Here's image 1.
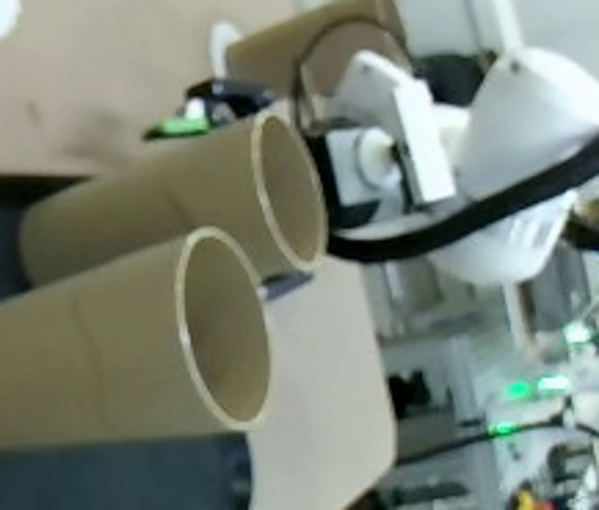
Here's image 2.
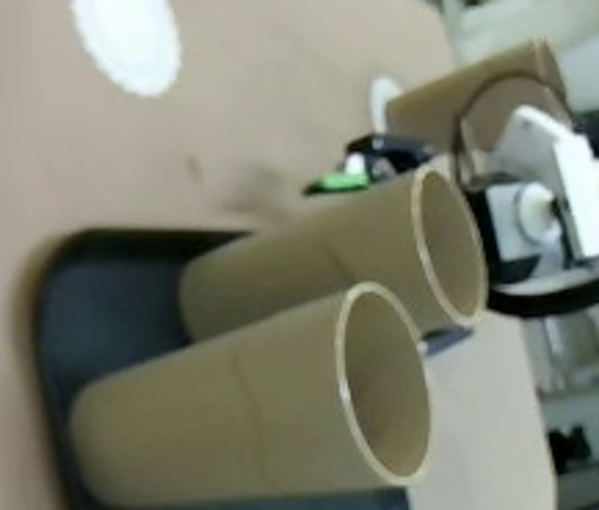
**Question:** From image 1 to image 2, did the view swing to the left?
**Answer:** yes

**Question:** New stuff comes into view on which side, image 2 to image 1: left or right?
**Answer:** right

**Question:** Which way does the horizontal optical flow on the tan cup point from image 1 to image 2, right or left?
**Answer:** right

